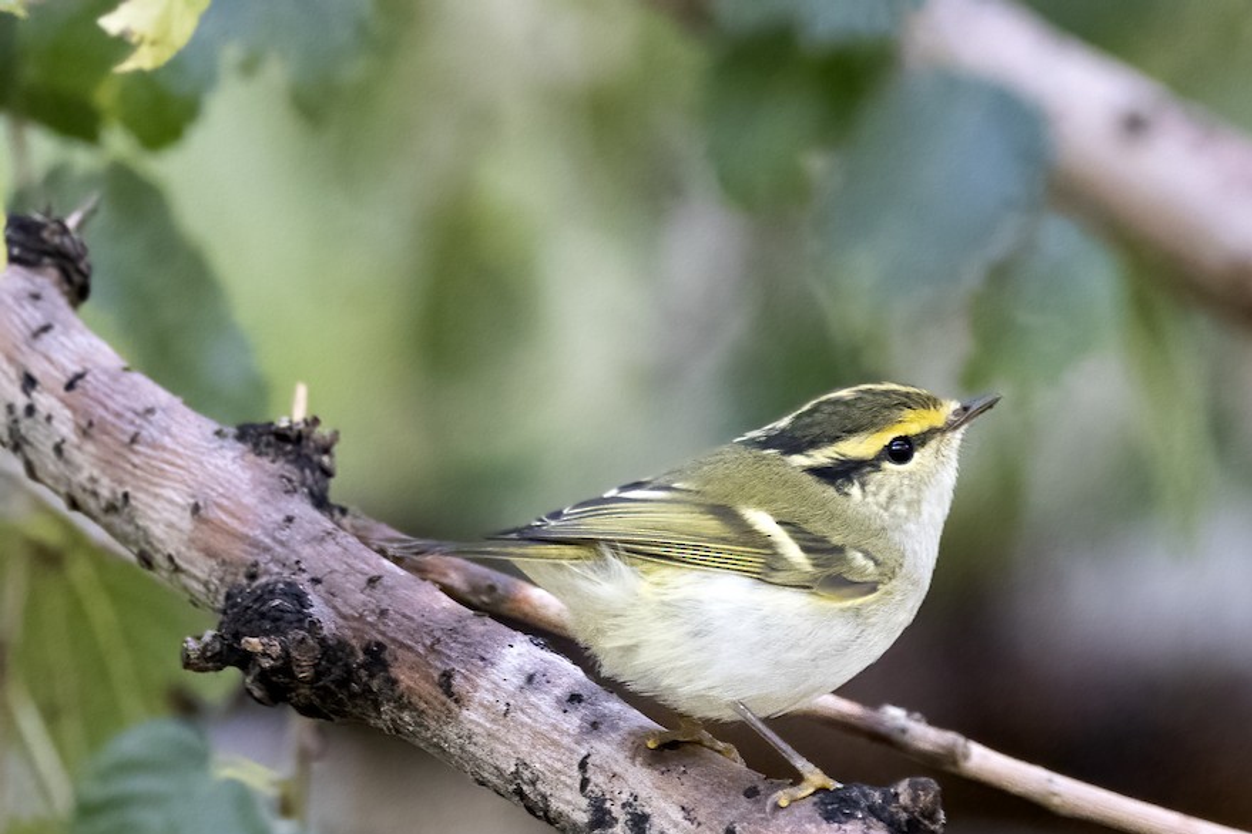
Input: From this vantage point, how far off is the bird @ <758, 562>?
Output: It's 14.8 inches away.
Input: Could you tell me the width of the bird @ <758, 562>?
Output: Just about 2.0 inches.
